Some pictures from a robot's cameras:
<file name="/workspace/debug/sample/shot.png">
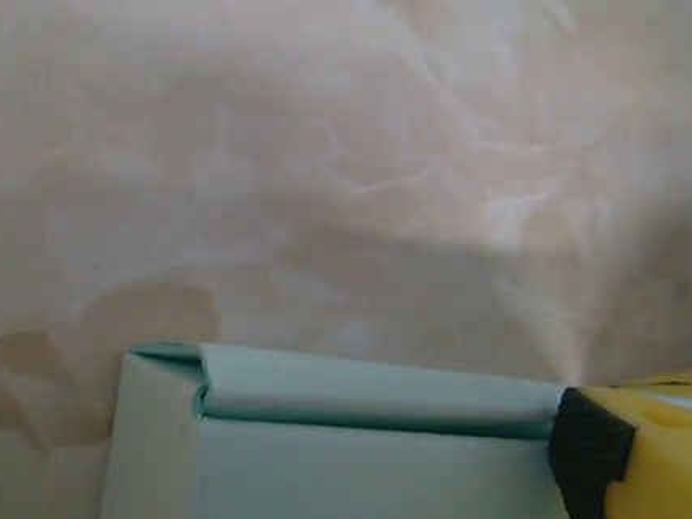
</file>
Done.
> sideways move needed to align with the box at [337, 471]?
Approximately 1 cm to the right.
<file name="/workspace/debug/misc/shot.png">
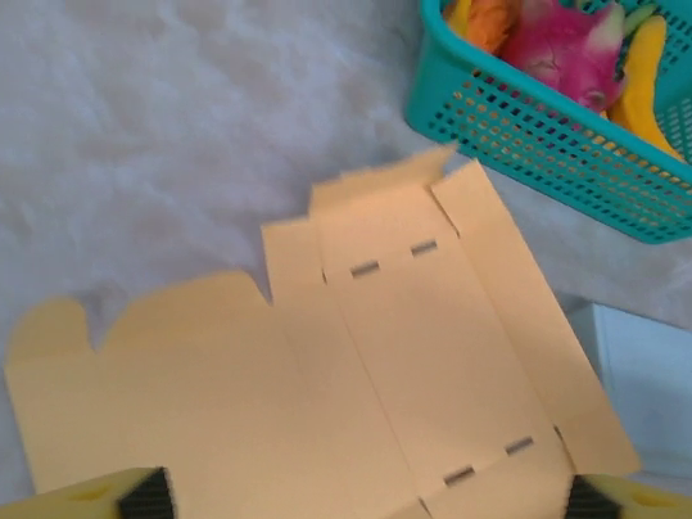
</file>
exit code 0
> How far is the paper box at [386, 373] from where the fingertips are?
Roughly 23 cm.
